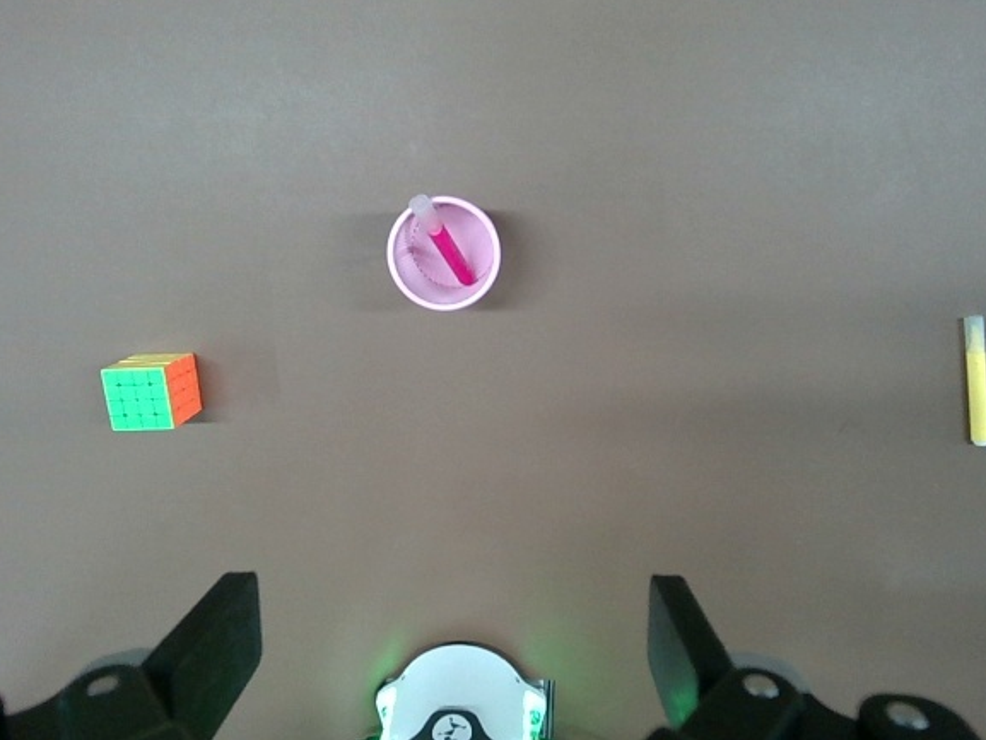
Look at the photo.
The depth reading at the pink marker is 504 mm.
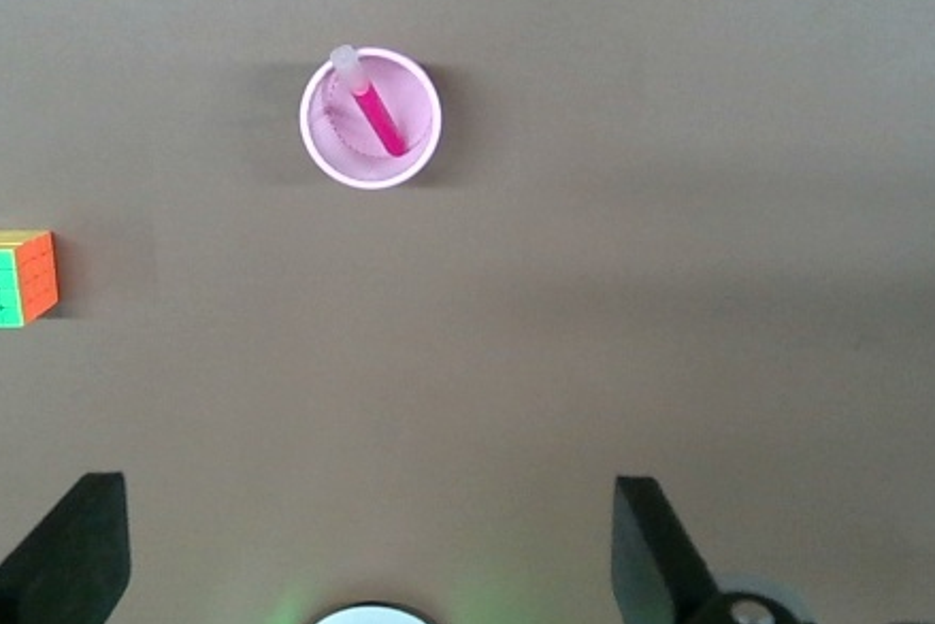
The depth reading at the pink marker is 517 mm.
